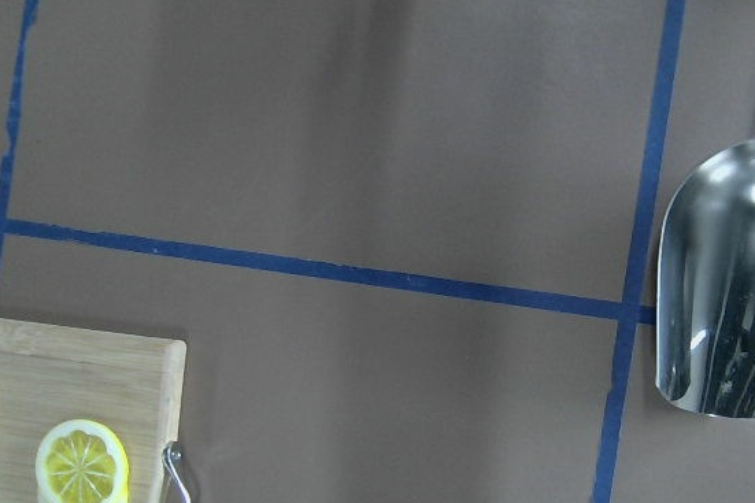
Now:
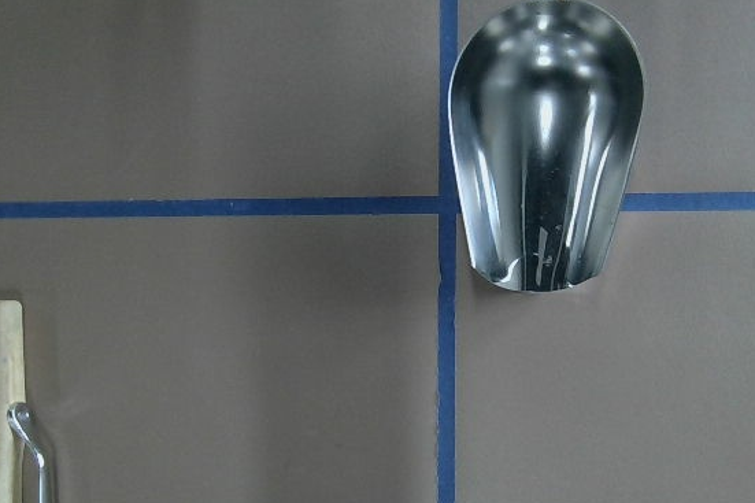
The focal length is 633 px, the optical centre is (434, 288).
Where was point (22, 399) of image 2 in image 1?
[175, 438]
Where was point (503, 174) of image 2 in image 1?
[702, 298]
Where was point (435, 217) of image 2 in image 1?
[613, 323]
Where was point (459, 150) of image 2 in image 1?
[663, 268]
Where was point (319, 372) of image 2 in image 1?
[473, 458]
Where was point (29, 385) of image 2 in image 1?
[182, 425]
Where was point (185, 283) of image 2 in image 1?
[350, 349]
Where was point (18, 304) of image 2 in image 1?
[184, 345]
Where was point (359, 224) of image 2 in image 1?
[534, 317]
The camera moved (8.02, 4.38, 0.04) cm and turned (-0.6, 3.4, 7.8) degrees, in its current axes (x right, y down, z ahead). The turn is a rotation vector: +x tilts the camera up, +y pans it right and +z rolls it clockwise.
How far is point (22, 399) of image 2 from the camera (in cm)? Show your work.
In image 1: (175, 438)
Lens distortion: small
With the camera's turn undone = (175, 438) rotated by (0.6, -3.4, -7.8) degrees = (154, 472)
Disparity in x = 154 - 22 = 132 px
Pixels from centre = 154 - 434 = -280 px
Depth = (focal length × move right - pixels from centre × move ahead) / disparity = (633 × 8.02 - (-280) × 0.04) / 132 = (5076.66 - (-11.2)) / 132 = 5087.86 / 132 = 38.5 cm
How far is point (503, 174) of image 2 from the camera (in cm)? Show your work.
In image 1: (702, 298)
Lens distortion: small
With the camera's turn undone = (702, 298) rotated by (0.6, -3.4, -7.8) degrees = (657, 258)
Disparity in x = 657 - 503 = 154 px
Pixels from centre = 657 - 434 = 223 px
Depth = (focal length × move right - pixels from centre × move ahead) / disparity = (633 × 8.02 - 223 × 0.04) / 154 = (5076.66 - 8.92) / 154 = 5067.74 / 154 = 32.9 cm
